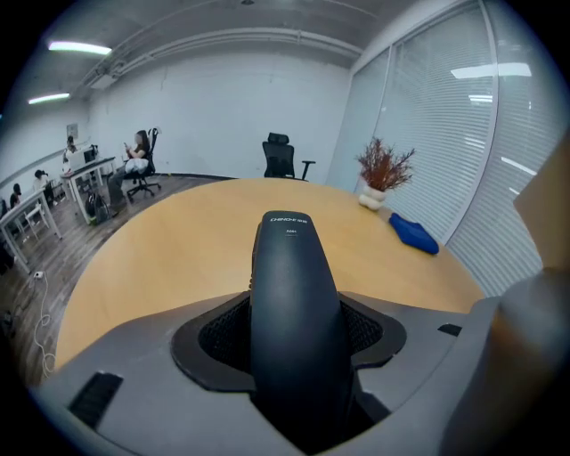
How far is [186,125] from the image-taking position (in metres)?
1.887

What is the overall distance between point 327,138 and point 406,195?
196.2cm

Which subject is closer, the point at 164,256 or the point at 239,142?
the point at 164,256

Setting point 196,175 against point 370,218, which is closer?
point 370,218

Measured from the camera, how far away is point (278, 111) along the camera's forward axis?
189.5 cm

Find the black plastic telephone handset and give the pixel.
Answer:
(294, 303)

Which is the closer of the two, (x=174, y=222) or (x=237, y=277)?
(x=237, y=277)

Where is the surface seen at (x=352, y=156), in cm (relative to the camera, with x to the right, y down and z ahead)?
(80.9, -88.9, 148.5)

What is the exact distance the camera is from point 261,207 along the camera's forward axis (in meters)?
0.329

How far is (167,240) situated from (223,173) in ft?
9.101

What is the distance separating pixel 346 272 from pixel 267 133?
8.565 ft

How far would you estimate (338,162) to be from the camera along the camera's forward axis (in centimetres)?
189.3

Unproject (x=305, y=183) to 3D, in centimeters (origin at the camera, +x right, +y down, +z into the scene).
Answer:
(8.5, -20.2, 61.2)

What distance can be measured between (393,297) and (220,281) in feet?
0.800

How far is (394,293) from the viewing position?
16.5cm

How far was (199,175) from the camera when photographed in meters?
2.460

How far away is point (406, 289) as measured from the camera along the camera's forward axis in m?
0.173

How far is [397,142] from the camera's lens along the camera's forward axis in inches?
30.30
